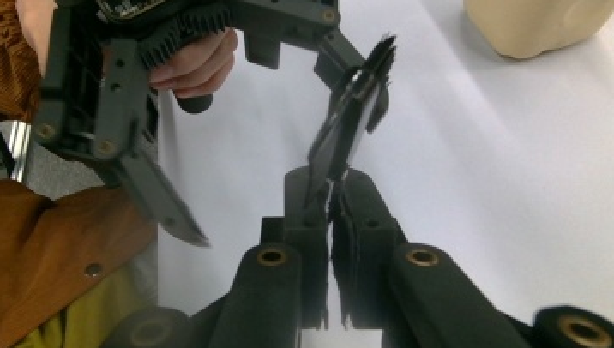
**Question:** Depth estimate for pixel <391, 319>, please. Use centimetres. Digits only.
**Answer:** 7.6

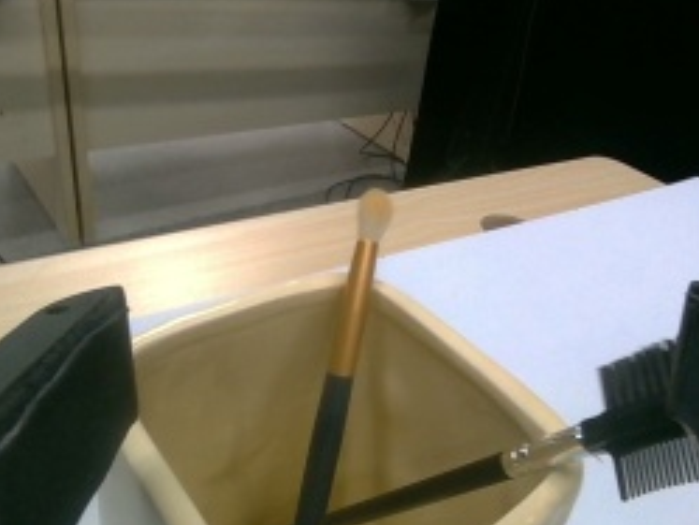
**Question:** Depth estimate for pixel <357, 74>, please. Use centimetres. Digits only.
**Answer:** 173.1

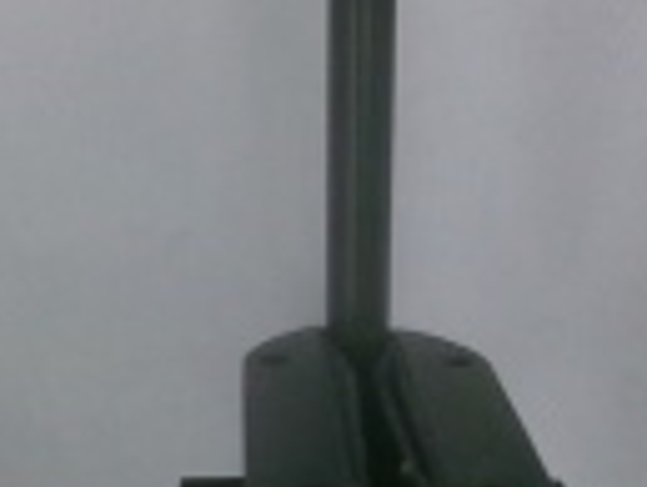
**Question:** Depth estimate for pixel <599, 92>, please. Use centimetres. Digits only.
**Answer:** 14.4

